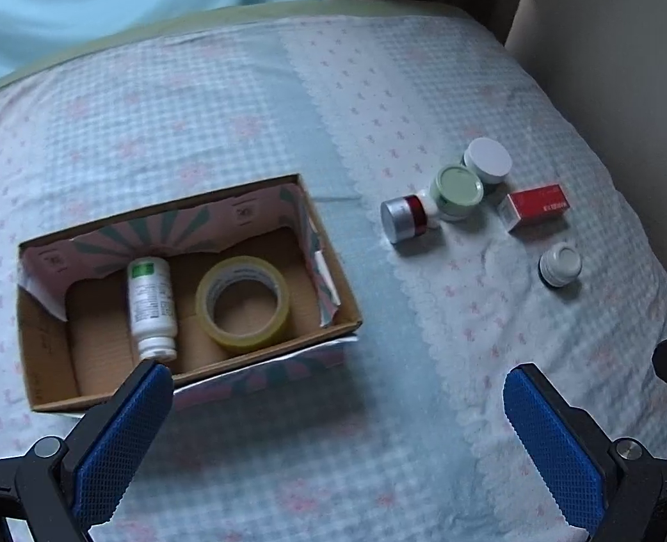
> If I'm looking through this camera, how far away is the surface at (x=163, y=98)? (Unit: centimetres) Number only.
51.4
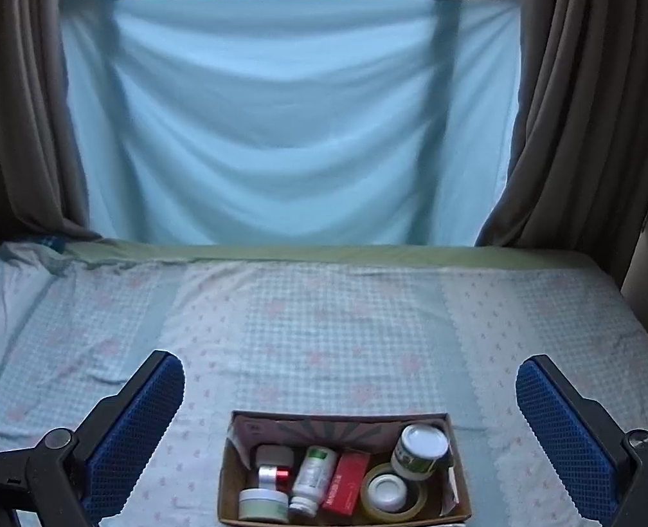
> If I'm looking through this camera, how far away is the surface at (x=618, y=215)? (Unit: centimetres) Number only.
88.2
